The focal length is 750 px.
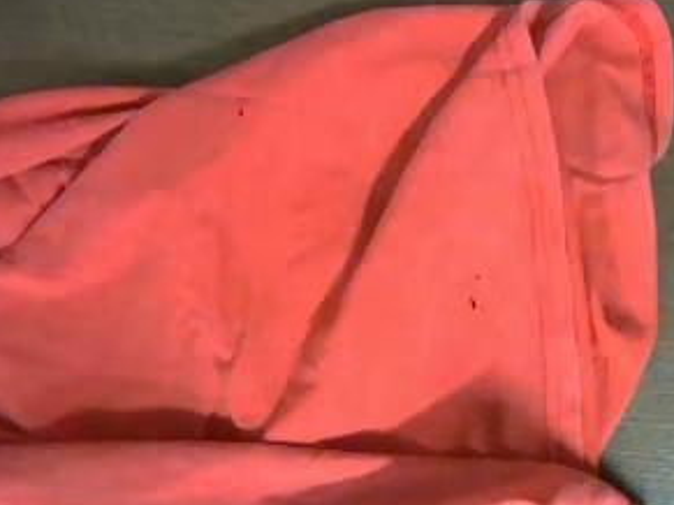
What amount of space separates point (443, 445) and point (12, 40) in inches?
10.86

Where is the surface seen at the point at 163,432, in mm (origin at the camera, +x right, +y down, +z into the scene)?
(-76, 80, 347)

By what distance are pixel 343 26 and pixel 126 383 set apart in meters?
0.183

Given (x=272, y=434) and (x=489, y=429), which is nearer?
(x=489, y=429)

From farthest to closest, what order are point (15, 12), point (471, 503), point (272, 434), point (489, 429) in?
point (15, 12) > point (272, 434) > point (489, 429) > point (471, 503)

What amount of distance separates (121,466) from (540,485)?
181mm

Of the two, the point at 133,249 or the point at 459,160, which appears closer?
the point at 459,160

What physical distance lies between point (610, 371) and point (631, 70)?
0.123 metres

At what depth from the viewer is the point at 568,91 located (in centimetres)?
29.9

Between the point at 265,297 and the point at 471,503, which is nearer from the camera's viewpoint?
the point at 471,503

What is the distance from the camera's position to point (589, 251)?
29.8 centimetres

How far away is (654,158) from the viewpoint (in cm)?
29.4

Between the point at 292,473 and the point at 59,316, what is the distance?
0.420ft

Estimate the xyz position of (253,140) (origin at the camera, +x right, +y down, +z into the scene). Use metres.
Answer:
(-0.033, -0.047, 0.334)

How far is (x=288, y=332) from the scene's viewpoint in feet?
1.094

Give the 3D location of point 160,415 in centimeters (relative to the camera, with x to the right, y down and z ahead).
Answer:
(-7.7, 7.3, 34.8)

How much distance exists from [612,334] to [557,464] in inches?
2.28

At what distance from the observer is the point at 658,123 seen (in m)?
0.290

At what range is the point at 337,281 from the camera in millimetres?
329

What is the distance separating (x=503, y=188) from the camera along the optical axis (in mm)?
298

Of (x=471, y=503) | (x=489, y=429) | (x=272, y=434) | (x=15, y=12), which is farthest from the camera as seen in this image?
(x=15, y=12)

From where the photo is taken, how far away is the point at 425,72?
12.52 inches

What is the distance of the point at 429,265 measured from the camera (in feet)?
1.011
